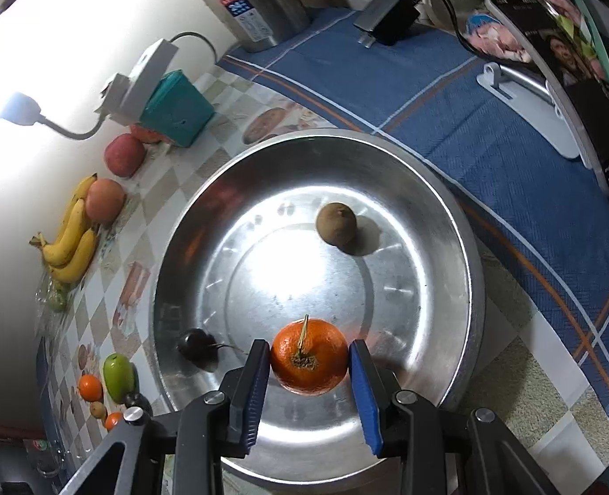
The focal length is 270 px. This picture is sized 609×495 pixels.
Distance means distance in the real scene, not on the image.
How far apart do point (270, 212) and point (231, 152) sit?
103 millimetres

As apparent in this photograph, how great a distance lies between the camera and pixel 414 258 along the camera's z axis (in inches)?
5.93

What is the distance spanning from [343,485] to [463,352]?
8.8cm

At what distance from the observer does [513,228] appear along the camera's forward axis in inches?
5.14

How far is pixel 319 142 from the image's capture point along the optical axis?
17.8 centimetres

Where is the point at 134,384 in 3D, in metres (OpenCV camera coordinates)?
(-0.186, 0.142, 0.222)

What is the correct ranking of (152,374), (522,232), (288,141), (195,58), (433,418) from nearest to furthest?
(433,418) → (522,232) → (288,141) → (152,374) → (195,58)

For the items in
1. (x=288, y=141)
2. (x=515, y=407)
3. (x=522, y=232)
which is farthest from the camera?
(x=288, y=141)

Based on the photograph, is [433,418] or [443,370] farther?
[443,370]

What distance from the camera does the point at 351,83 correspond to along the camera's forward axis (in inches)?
9.08

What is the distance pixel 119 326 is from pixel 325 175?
0.29 metres

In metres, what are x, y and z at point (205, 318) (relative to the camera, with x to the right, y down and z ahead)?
(-0.082, 0.057, 0.207)

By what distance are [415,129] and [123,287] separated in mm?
358

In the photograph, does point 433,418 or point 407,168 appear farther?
point 407,168

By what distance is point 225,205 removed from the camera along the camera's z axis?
0.22m

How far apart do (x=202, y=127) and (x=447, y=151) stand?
29.6 cm

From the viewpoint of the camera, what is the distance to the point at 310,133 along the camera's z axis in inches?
7.01

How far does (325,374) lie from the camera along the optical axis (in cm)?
10.8

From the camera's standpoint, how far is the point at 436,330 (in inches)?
4.97

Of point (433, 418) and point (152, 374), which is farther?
point (152, 374)

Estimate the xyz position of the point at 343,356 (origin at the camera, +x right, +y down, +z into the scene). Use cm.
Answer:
(1.8, 4.9, 11.4)

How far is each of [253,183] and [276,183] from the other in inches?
0.74

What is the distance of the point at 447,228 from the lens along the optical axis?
125mm
